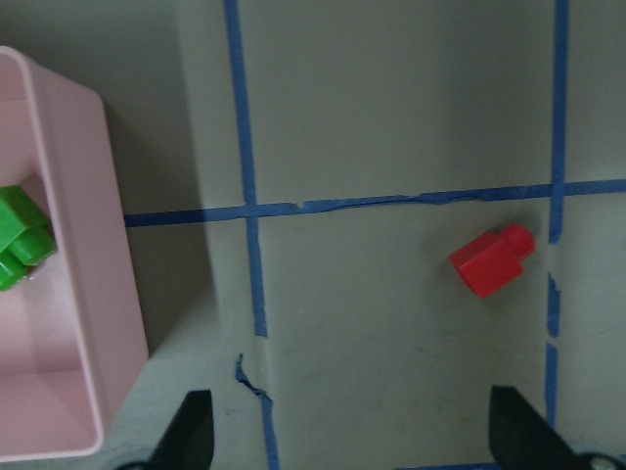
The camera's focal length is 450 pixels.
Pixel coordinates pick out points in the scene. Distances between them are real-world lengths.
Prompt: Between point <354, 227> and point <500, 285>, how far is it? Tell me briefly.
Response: Around 5 inches.

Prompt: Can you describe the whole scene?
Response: A grey surface is marked with lines of blue tape, and a red block lies on it toward the right. On the left, a pink container that is partly out of view holds a green block. Two dark gripper fingers show at the bottom edge.

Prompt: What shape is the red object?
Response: It is a small rectangular block with a rounded knob sticking out of one end.

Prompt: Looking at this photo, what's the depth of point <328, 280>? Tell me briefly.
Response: Close to 14 inches.

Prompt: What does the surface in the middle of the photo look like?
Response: It is a plain, dull grey surface with strips of blue tape stuck on it in a rough grid.

